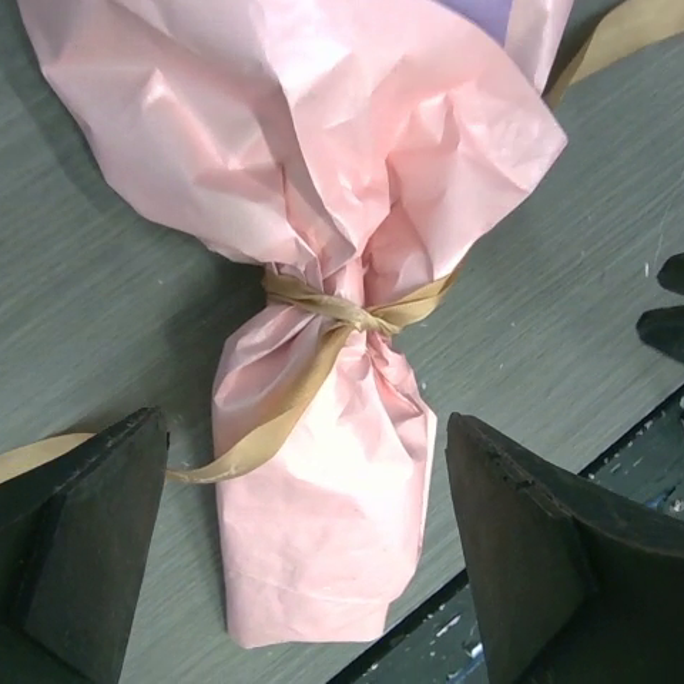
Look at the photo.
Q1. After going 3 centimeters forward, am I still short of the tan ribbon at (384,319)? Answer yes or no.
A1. Yes.

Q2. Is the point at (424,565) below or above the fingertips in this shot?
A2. Below.

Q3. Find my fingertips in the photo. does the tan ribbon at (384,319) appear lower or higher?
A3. Higher.

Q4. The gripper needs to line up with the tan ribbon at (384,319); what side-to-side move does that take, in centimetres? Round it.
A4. 3 to the right

